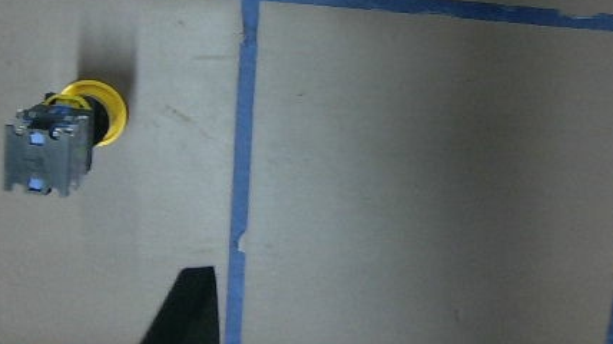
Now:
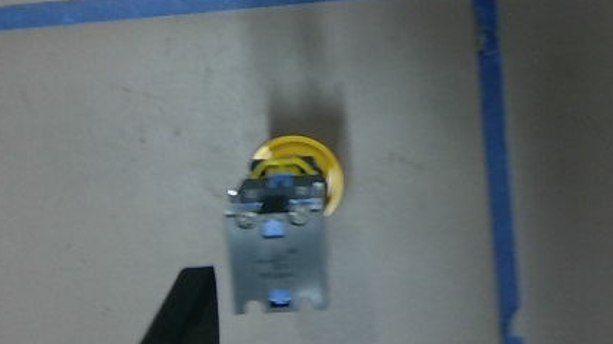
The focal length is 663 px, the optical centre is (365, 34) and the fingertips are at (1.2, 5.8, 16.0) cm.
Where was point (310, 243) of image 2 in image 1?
[61, 152]
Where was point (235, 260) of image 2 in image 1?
[8, 155]
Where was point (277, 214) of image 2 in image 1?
[40, 130]
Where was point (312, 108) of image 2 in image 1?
[112, 63]
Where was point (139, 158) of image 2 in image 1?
out of view
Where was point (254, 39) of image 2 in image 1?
[75, 5]
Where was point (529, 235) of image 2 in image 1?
[261, 182]
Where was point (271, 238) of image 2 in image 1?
[34, 145]
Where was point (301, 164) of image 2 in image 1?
[81, 101]
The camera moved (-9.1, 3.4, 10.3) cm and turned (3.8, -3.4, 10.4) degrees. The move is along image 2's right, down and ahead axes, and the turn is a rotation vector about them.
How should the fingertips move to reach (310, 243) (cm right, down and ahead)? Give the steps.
Same point in image 1: (61, 152)
Lens distortion: small
Corrected for the turn = (61, 152) rotated by (-3.8, 3.4, -10.4) degrees = (132, 244)
Parallax in x = 132 - 310 = -178 px
Pixels from centre = 132 - 365 = -233 px
Depth = (focal length * move right - pixels from centre * move ahead) / parallax = (663 * (-9.1) - (-233) * 10.3) / (-178) = (-6033.3 - (-2399.9)) / (-178) = -3633.4 / (-178) = 20.4 cm
Right of the camera = (x - centre x) * depth / focal length = (310 - 365) * 20.4 / 663 = -1.7 cm
Down from the camera = (y - centre y) * depth / focal length = (243 - 34) * 20.4 / 663 = 6.4 cm
From the fingertips = (right, down, depth) - fingertips = (-1.7, 6.4, 20.4) - (1.2, 5.8, 16.0) = (-2.9, 0.6, 4.4) cm
Between the fingers? no
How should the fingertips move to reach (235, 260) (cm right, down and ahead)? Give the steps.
Same point in image 1: (8, 155)
Lens distortion: small
Corrected for the turn = (8, 155) rotated by (-3.8, 3.4, -10.4) degrees = (82, 255)
Parallax in x = 82 - 235 = -153 px
Pixels from centre = 82 - 365 = -283 px
Depth = (focal length * move right - pixels from centre * move ahead) / parallax = (663 * (-9.1) - (-283) * 10.3) / (-153) = (-6033.3 - (-2914.9)) / (-153) = -3118.4 / (-153) = 20.4 cm
Right of the camera = (x - centre x) * depth / focal length = (235 - 365) * 20.4 / 663 = -4.0 cm
Down from the camera = (y - centre y) * depth / focal length = (260 - 34) * 20.4 / 663 = 7.0 cm
From the fingertips = (right, down, depth) - fingertips = (-4.0, 7.0, 20.4) - (1.2, 5.8, 16.0) = (-5.2, 1.2, 4.4) cm
Between the fingers? no
